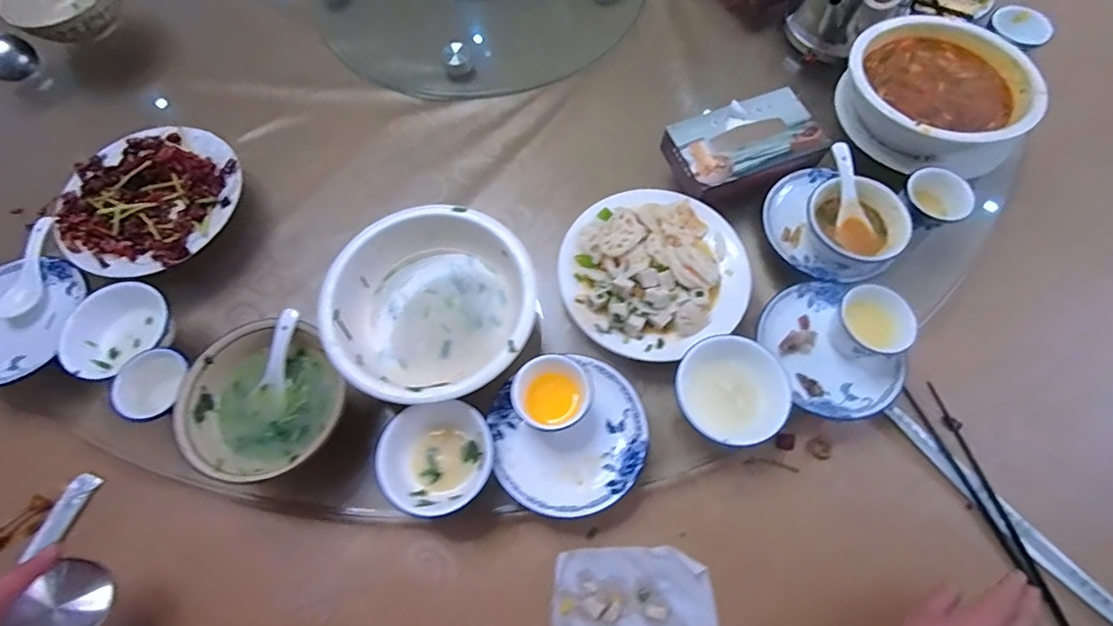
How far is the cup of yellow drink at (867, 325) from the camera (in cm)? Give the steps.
Opposite edges: (829, 331), (918, 330)
Physical size ~ 9.5 cm
Size in pixels = sqrt((918 - 829)**2 + (331 - 330)**2) = 89 px
Focal length ~ 500 px
Distance = focal length * physical size / size in pixels = 500 * 9.5 / 89 = 53.4 cm
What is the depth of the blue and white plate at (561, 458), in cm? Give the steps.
Opposite edges: (570, 354), (570, 519)
Physical size ~ 17.1 cm
Size in pixels = 519 - 354 = 165 px
Distance = focal length * physical size / size in pixels = 500 * 17.1 / 165 = 51.8 cm
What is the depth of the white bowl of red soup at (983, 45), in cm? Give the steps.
Opposite edges: (855, 87), (1046, 87)
Physical size ~ 24.5 cm
Size in pixels = 1046 - 855 = 191 px
Distance = focal length * physical size / size in pixels = 500 * 24.5 / 191 = 64.1 cm
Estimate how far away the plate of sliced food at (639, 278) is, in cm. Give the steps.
Opposite edges: (556, 274), (751, 274)
Physical size ~ 22.6 cm
Size in pixels = 751 - 556 = 195 px
Distance = focal length * physical size / size in pixels = 500 * 22.6 / 195 = 57.9 cm
